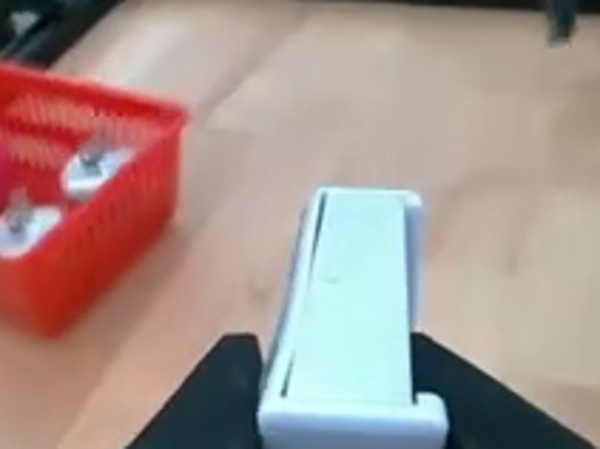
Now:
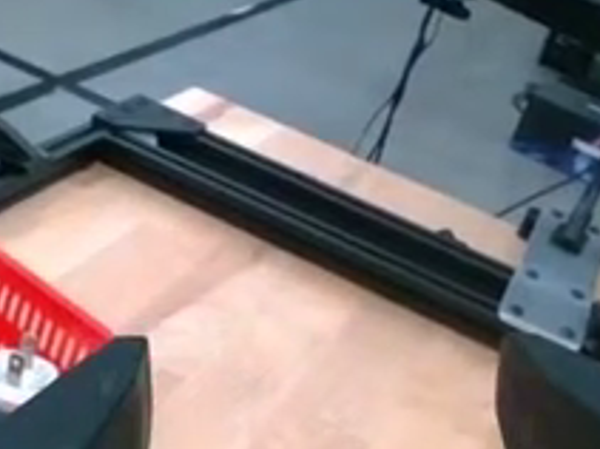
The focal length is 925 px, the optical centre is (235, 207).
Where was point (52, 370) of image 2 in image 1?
[124, 152]
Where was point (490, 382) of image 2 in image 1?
[548, 41]
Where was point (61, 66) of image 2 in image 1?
out of view
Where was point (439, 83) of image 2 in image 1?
out of view
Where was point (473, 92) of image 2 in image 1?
out of view
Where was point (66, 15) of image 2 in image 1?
out of view
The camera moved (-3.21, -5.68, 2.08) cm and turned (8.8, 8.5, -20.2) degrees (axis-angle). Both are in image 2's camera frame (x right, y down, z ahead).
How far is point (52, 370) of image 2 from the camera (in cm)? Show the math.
Match in image 1: (124, 152)
Lens distortion: small
With the camera's turn undone = (124, 152) rotated by (-8.8, -8.5, 20.2) degrees = (-14, 232)
Disparity in y = 232 - 370 = -138 px
Pixels from centre = 232 - 207 = 25 px
Depth = (focal length * move down - pixels from centre * move ahead) / disparity = (925 * (-5.68) - 25 * 2.08) / (-138) = (-5254 - 52) / (-138) = -5306 / (-138) = 38.4 cm
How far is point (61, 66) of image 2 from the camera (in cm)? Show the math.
Match in image 1: out of view, so can't triangulate
Depth: about 288.5 cm
